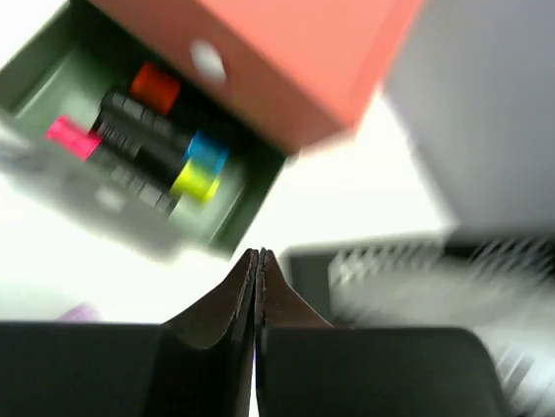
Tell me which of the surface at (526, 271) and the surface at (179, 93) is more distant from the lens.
the surface at (526, 271)
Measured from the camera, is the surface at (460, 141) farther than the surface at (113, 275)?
yes
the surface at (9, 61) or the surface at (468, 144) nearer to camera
the surface at (9, 61)
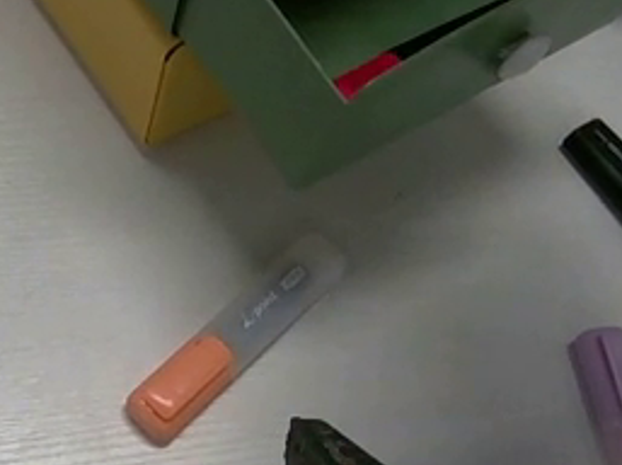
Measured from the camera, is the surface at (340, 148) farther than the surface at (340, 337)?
no
